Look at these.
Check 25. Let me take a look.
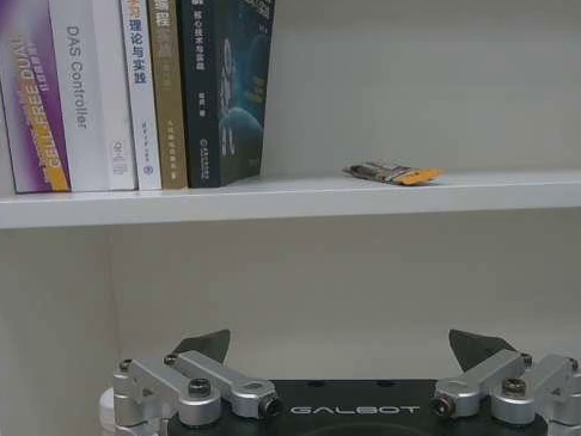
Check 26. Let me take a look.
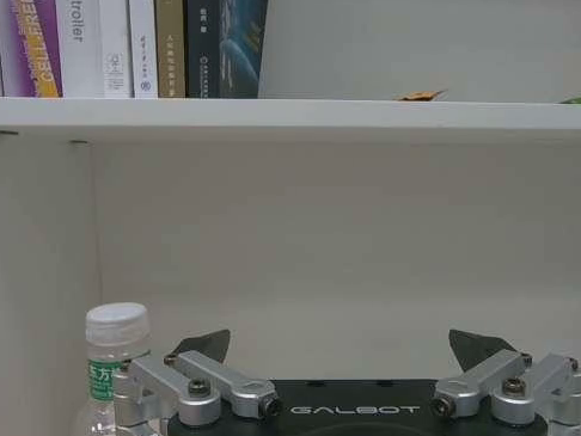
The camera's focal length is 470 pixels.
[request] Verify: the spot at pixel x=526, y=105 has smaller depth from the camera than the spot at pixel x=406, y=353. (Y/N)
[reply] Y.
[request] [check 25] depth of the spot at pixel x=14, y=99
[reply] It's roughly 365 mm from the lens.
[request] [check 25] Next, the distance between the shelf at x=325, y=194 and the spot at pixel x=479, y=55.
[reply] Looks like 339 mm.
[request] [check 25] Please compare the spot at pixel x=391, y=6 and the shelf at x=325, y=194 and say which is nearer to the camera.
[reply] The shelf at x=325, y=194 sits closer.
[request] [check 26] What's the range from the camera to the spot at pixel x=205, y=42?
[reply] Depth: 358 mm.
